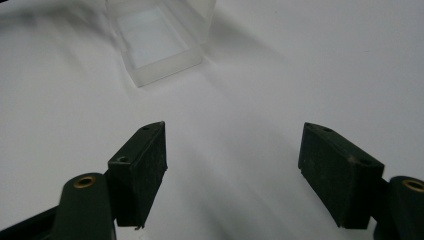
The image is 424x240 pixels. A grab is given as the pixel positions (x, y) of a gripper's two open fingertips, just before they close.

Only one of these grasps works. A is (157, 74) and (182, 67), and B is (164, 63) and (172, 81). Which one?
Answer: B

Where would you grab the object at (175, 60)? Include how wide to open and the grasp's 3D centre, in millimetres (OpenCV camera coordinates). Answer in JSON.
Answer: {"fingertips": [[159, 58], [181, 85]], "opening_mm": 51, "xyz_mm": [-39, -47, 206]}

